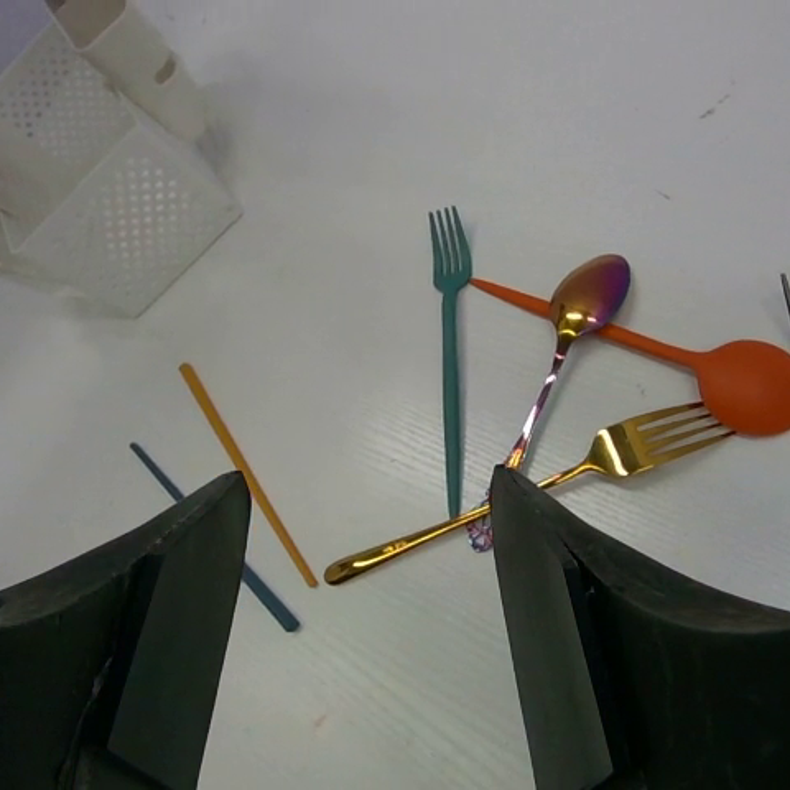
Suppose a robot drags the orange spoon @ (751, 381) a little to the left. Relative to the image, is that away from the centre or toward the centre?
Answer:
Toward the centre.
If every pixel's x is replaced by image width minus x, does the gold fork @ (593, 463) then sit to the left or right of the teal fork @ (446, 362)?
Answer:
Left.
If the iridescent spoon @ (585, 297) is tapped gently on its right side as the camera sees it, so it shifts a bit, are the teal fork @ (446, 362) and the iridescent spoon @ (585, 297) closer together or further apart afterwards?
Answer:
Closer together.
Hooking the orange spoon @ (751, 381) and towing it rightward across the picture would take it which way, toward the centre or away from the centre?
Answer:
Away from the centre.
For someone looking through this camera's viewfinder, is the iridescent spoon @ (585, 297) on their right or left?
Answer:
Right.
